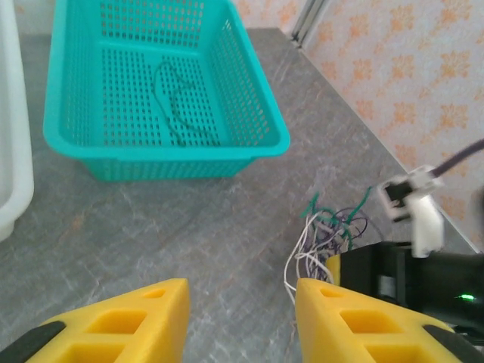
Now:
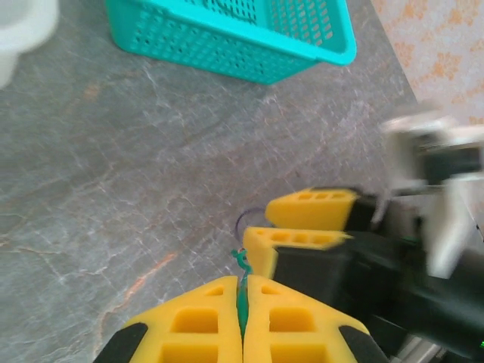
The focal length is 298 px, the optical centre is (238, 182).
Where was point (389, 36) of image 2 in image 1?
[349, 97]
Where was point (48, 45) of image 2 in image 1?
[42, 193]
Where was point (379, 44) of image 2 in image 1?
[336, 110]
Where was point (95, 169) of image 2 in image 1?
[84, 287]
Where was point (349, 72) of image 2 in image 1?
[309, 143]
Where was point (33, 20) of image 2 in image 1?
[15, 200]
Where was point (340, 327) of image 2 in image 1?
on the gripper
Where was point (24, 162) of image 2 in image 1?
[25, 295]
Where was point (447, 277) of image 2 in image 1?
moved
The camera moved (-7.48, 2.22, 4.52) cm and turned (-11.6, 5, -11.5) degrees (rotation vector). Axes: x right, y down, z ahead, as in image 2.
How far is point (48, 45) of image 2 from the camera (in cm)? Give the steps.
In image 1: (42, 193)
Lens distortion: small
With the camera's turn undone = (42, 193) rotated by (11.6, -5, 11.5) degrees = (4, 85)
Parallax in x = 4 - 48 = -44 px
Pixels from centre = 4 - 238 = -234 px
Depth = (focal length * move right - pixels from centre * move ahead) / parallax = (298 * (-7.48) - (-234) * 4.52) / (-44) = (-2229.04 - (-1057.68)) / (-44) = -1171.36 / (-44) = 26.6 cm
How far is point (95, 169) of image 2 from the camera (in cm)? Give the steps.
In image 1: (84, 287)
Lens distortion: small
With the camera's turn undone = (84, 287) rotated by (11.6, -5, 11.5) degrees = (44, 192)
Parallax in x = 44 - 95 = -51 px
Pixels from centre = 44 - 238 = -194 px
Depth = (focal length * move right - pixels from centre * move ahead) / parallax = (298 * (-7.48) - (-194) * 4.52) / (-51) = (-2229.04 - (-876.88)) / (-51) = -1352.16 / (-51) = 26.5 cm
